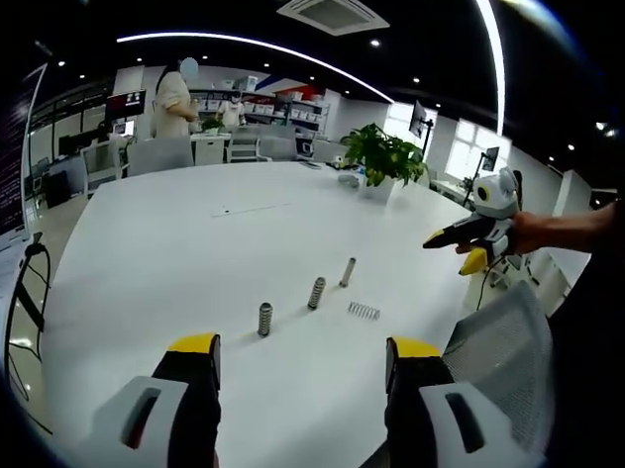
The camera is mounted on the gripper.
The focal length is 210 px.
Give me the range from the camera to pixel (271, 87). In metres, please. Depth: 4.959 metres.
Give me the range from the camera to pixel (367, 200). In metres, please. Depth: 0.890 metres.
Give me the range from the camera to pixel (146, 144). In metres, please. Depth: 0.830 metres.
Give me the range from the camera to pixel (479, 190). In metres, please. Depth: 0.253 metres.
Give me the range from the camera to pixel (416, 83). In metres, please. Depth: 3.825 metres.
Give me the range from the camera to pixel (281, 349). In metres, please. Depth: 0.237 metres.
